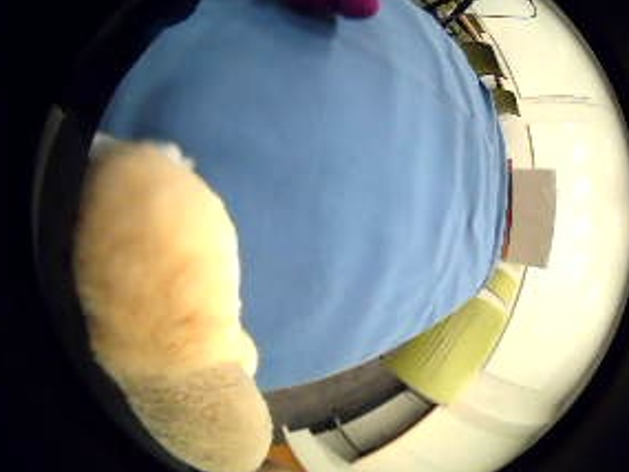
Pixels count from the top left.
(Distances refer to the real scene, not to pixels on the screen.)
The straight-line distance between the spot at pixel column 283, row 219 and the spot at pixel column 250, row 148 is 3.0cm.
Checking the spot at pixel column 471, row 153 against the spot at pixel column 283, row 219, the one with less depth is the spot at pixel column 283, row 219.
The estimated depth of the spot at pixel column 276, row 360 from the camera is 7.8cm.
Comparing the spot at pixel column 250, row 148 and the spot at pixel column 391, row 223, the more distant object is the spot at pixel column 391, row 223.
The distance between the lens and the spot at pixel column 290, row 135 is 5.9cm.
Looking through the camera, the spot at pixel column 385, row 342 is about 10.6cm away.
A string stretched from the spot at pixel column 471, row 153 to the spot at pixel column 391, row 223 would measure 14.2cm.
Straight-line distance, the spot at pixel column 385, row 342 to the spot at pixel column 290, row 135: 14.4cm.
